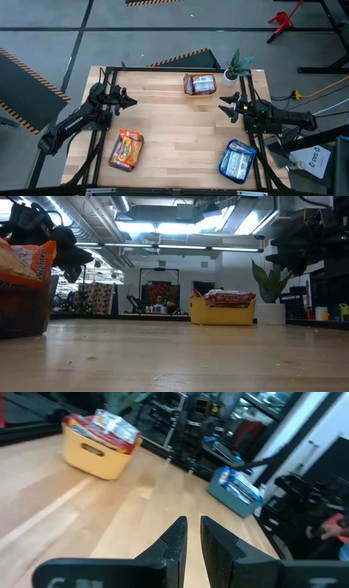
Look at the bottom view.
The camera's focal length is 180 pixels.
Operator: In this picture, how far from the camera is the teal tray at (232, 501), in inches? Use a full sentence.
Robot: In this image, the depth of the teal tray at (232, 501) is roughly 24.9 inches.
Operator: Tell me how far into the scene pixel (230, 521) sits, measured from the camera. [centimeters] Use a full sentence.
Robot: The depth of pixel (230, 521) is 56.0 centimeters.
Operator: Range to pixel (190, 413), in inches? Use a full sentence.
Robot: Pixel (190, 413) has a depth from the camera of 23.4 inches.
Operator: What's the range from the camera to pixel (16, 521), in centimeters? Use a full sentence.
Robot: The camera is separated from pixel (16, 521) by 22.4 centimeters.
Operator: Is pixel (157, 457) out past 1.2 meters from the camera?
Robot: No.
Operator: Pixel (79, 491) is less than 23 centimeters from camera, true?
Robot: No.
